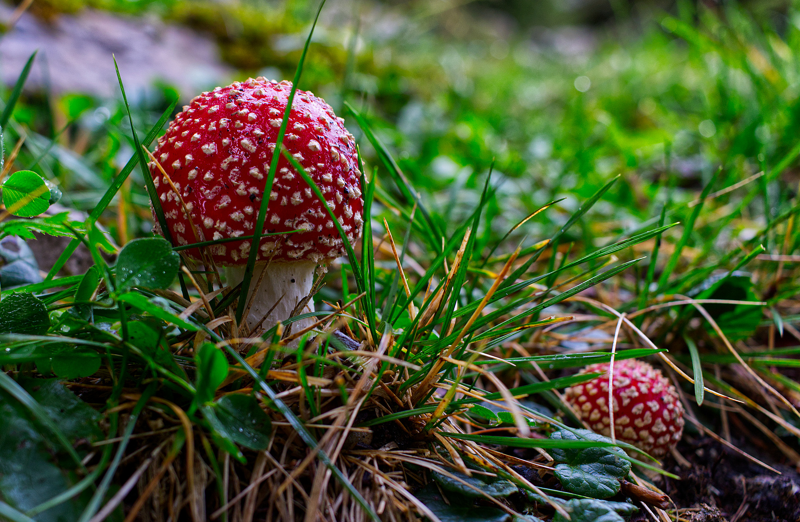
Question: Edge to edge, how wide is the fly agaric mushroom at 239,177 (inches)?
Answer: 2.9 in or so.

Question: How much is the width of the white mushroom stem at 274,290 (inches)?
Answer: Just about 1.2 in.

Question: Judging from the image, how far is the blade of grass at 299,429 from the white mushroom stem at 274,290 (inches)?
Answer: Looks like 2.8 in.

